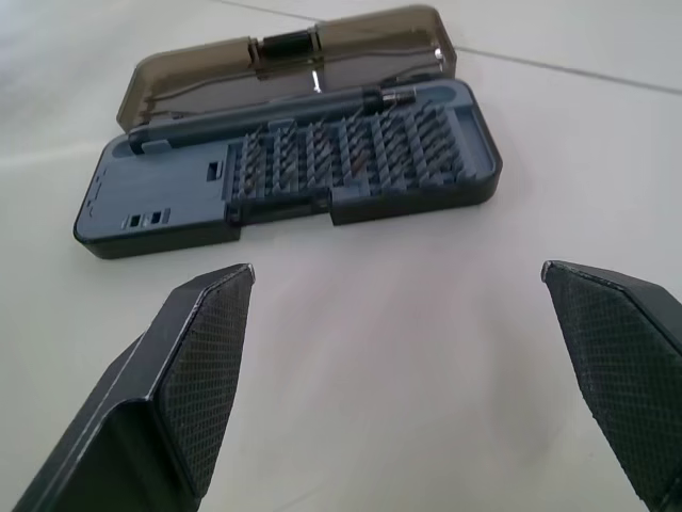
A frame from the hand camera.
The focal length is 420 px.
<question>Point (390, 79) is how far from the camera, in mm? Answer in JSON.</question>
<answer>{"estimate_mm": 257}</answer>
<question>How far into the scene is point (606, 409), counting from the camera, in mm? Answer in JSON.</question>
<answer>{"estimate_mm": 77}</answer>
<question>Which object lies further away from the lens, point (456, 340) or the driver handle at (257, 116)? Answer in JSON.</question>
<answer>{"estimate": "driver handle at (257, 116)"}</answer>
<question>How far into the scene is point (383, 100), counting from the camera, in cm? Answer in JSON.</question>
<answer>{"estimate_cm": 21.9}</answer>
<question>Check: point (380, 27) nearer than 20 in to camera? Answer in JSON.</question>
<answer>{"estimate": true}</answer>
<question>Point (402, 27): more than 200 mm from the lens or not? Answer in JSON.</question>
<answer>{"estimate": true}</answer>
